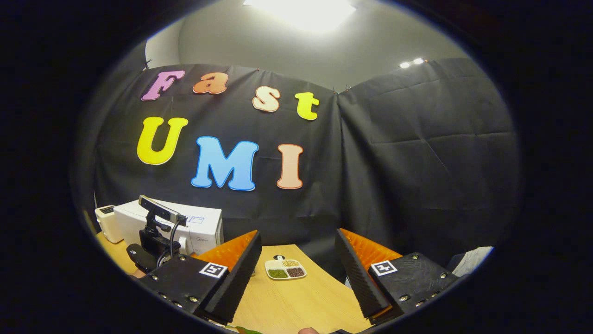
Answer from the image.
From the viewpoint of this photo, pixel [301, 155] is 90.6 cm away.
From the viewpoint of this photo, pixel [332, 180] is 95.5 cm away.
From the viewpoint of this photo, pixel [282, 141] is 86.6 cm away.
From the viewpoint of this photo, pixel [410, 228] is 59.8 cm away.
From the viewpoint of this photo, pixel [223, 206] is 67.2 cm away.
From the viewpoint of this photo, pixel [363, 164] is 90.8 cm away.
